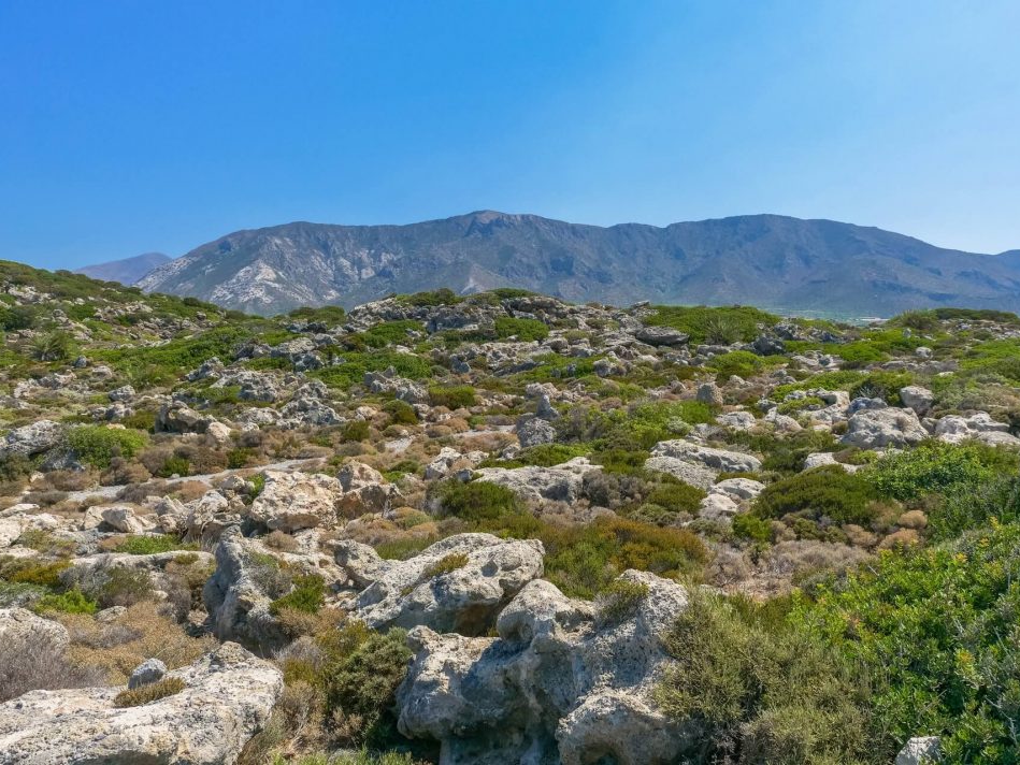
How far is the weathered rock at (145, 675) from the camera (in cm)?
544.5
